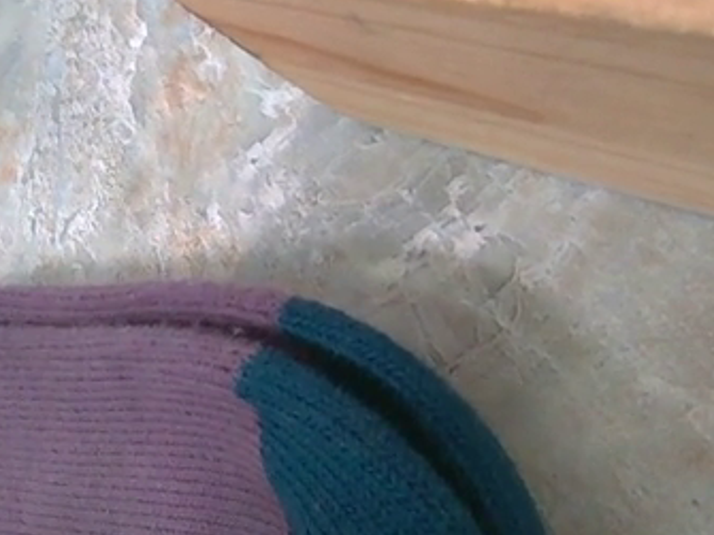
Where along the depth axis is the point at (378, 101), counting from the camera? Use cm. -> 11.0 cm or so.
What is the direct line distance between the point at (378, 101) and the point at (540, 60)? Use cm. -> I get 4.0 cm.
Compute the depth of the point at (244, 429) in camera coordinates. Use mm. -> Approximately 111 mm.
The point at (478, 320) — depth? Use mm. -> 113 mm from the camera.
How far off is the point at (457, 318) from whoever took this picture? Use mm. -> 114 mm or so.
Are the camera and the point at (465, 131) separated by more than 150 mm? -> nope
